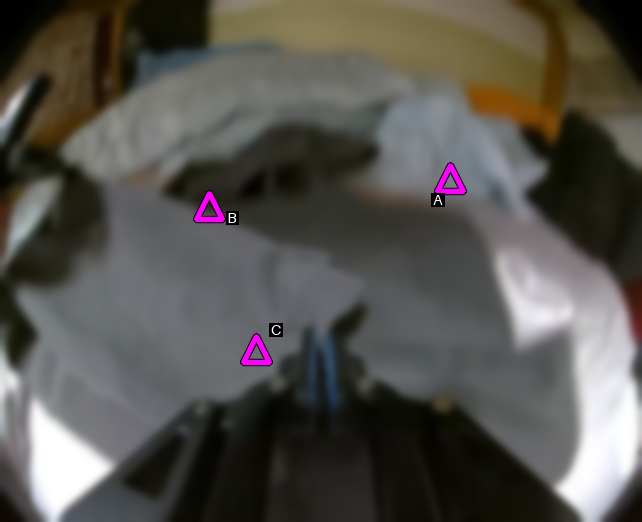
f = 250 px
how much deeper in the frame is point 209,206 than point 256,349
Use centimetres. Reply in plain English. Roughly 12.1 cm.
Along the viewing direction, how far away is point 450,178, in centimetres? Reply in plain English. The camera is 40.2 cm from point 450,178.
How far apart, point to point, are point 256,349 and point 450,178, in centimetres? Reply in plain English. The distance is about 44.9 cm.
